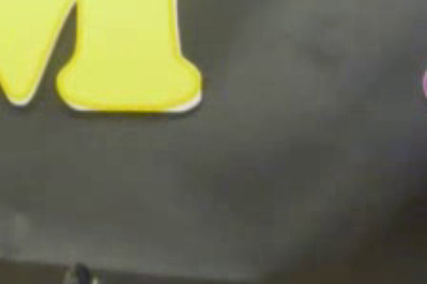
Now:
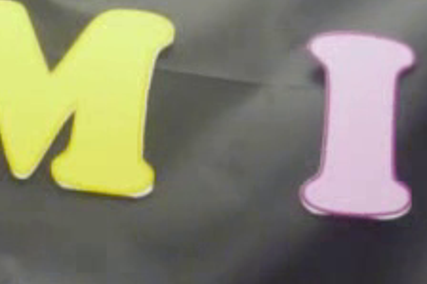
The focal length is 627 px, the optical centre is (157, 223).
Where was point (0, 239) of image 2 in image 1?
[7, 192]
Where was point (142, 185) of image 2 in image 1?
[186, 94]
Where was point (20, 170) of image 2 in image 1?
[17, 94]
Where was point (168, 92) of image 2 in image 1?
out of view
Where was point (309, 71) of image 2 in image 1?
out of view
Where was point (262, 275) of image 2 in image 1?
[380, 213]
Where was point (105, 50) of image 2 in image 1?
out of view
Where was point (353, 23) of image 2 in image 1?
out of view
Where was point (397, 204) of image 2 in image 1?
out of view
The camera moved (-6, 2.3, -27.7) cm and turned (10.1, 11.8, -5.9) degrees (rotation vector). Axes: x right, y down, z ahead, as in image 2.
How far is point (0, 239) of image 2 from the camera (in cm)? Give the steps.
Match in image 1: (7, 192)
Lens distortion: too large to triangulate
Depth ≈ 86.7 cm
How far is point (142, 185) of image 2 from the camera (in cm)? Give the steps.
Match in image 1: (186, 94)
Lens distortion: too large to triangulate
Depth ≈ 86.5 cm
